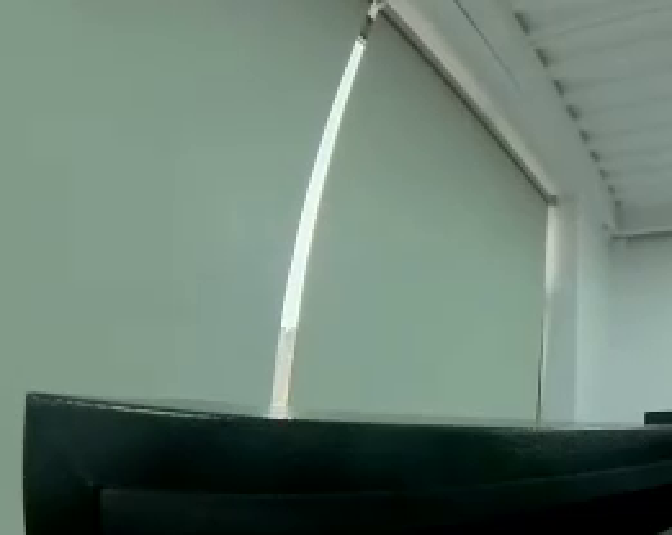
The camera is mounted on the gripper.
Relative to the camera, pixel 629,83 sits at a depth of 1.72 metres.
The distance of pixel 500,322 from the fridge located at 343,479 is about 1.93 metres.
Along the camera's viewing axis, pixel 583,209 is 2.37 metres out.
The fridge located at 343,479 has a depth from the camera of 0.10 metres.
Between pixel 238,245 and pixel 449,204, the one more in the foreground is pixel 238,245.
